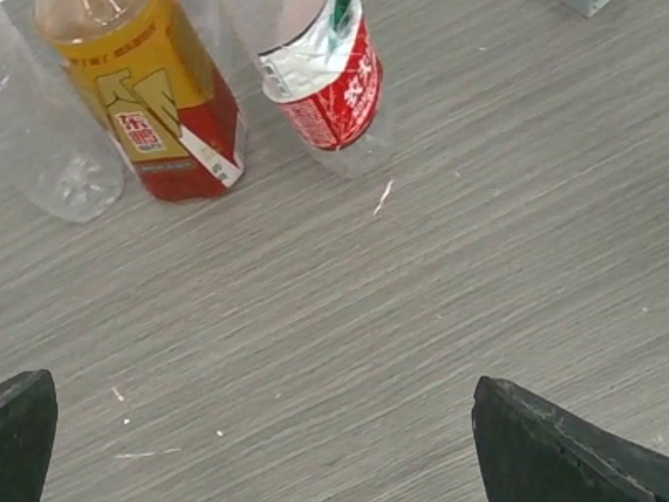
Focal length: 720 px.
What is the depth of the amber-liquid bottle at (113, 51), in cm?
34.6
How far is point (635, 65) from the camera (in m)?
0.393
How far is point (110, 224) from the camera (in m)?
0.454
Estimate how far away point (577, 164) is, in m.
0.380
